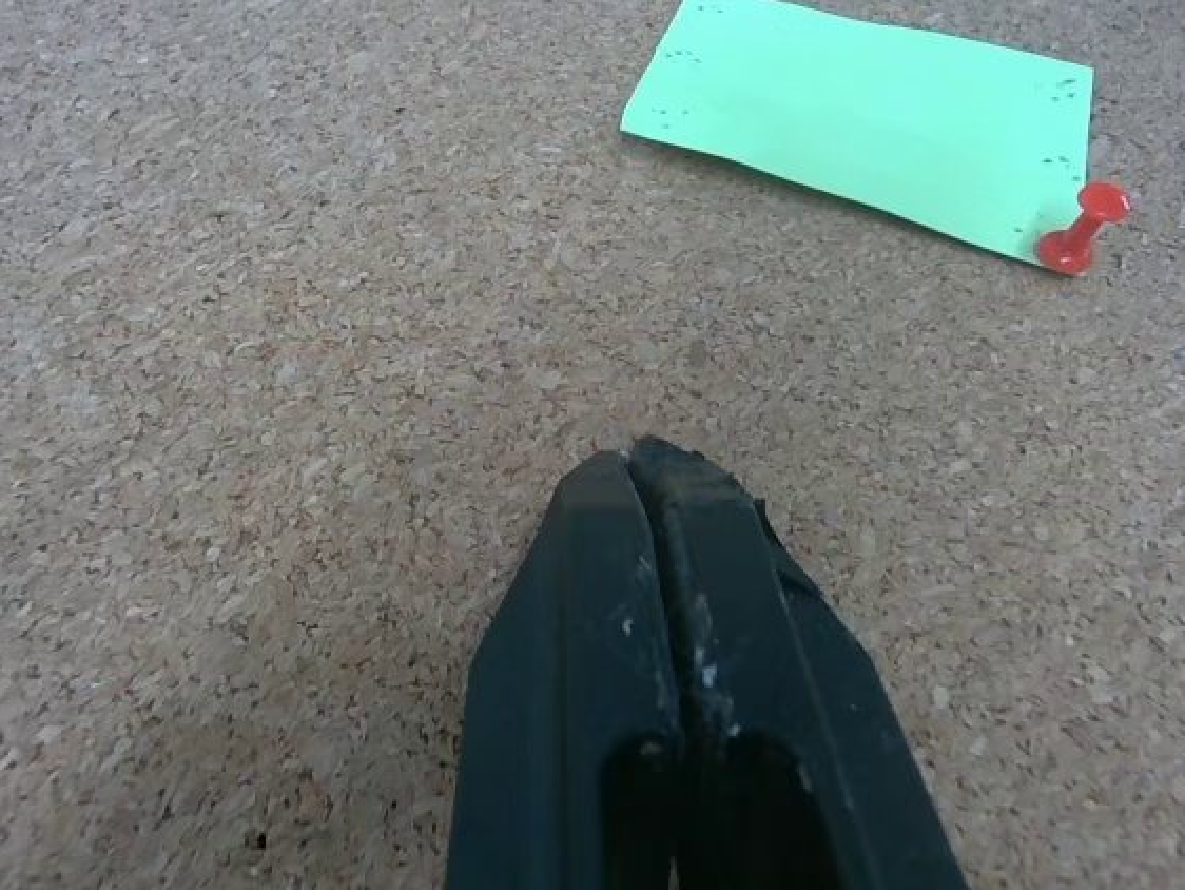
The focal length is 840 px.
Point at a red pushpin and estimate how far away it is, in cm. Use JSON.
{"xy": [1065, 252], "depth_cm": 12.7}
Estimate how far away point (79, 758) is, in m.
0.088
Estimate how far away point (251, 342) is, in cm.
11.6
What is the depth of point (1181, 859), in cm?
8.8
